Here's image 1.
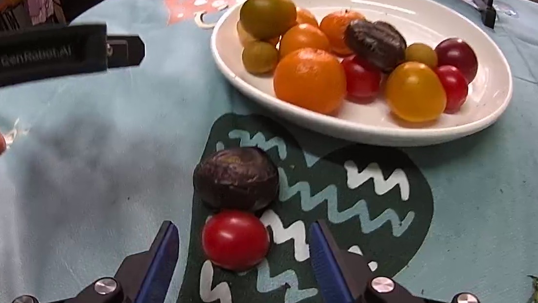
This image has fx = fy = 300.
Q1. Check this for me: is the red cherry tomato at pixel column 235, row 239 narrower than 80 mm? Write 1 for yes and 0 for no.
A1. 1

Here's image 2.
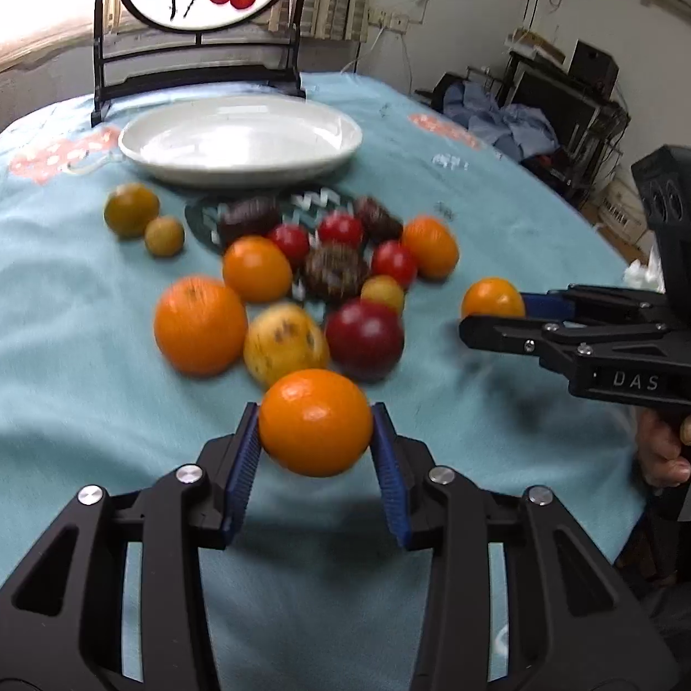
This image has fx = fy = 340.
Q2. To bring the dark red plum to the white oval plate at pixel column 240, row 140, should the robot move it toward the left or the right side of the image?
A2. left

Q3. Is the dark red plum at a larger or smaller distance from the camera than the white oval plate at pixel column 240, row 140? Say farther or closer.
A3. closer

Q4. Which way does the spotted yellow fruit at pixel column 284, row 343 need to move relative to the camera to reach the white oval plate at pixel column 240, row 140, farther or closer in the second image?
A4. farther

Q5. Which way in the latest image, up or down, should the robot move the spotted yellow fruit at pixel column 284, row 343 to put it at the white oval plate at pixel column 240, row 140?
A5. up

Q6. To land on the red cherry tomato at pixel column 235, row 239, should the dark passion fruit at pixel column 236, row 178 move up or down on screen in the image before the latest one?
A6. down

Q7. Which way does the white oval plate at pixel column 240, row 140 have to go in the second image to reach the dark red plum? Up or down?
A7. down

